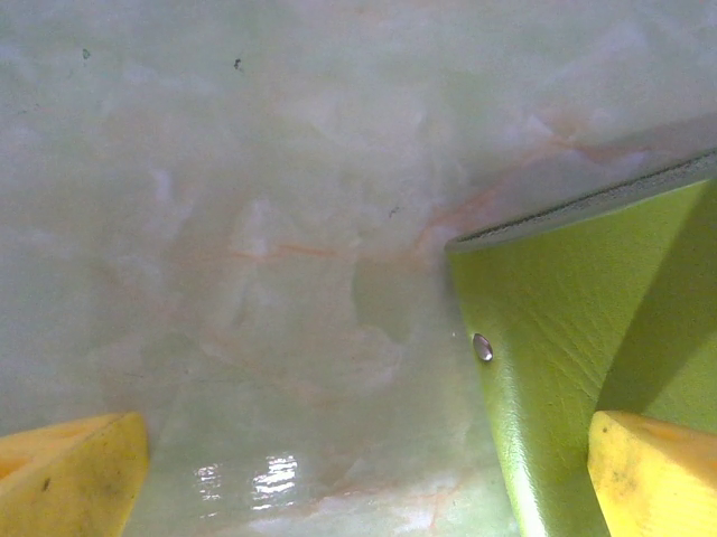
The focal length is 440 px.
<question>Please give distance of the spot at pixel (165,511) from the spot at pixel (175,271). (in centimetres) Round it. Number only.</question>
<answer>5</answer>
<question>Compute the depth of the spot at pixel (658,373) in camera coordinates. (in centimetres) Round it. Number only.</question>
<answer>9</answer>
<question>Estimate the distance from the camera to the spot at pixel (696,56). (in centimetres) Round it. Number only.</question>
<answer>10</answer>
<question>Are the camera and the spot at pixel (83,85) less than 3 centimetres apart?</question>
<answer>No.</answer>
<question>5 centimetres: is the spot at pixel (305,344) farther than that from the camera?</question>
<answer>Yes.</answer>
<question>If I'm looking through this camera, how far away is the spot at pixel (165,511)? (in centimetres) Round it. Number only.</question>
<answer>10</answer>
